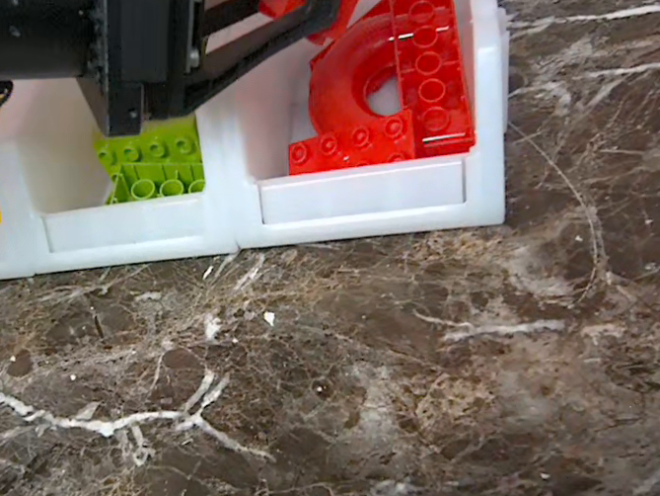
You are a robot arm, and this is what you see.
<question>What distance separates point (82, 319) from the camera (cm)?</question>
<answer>35.6 centimetres</answer>
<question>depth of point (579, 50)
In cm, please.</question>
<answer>38.9 centimetres</answer>
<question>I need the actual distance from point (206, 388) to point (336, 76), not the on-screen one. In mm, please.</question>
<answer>175 millimetres</answer>
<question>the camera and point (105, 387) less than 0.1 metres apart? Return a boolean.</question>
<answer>false</answer>
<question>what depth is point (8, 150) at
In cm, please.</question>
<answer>33.2 centimetres</answer>
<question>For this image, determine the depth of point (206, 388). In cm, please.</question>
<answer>31.1 centimetres</answer>
